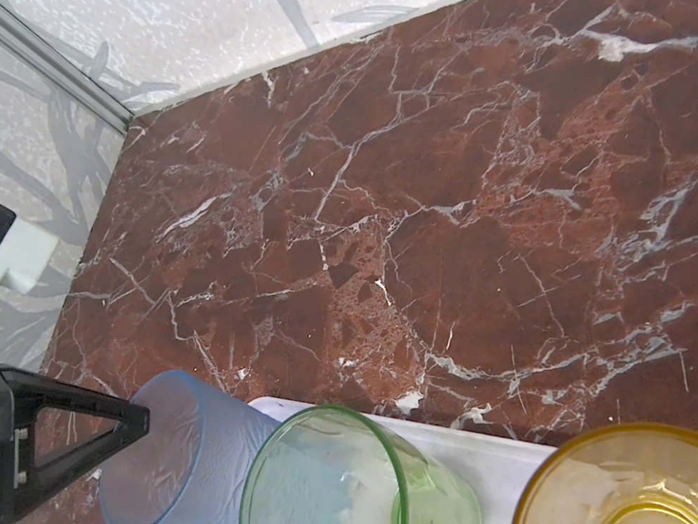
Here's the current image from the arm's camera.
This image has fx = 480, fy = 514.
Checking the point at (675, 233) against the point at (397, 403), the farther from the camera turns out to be the point at (397, 403).
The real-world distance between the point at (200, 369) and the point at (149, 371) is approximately 81 mm.
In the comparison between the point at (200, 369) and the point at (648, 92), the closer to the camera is the point at (648, 92).
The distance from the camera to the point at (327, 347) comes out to 401 mm.
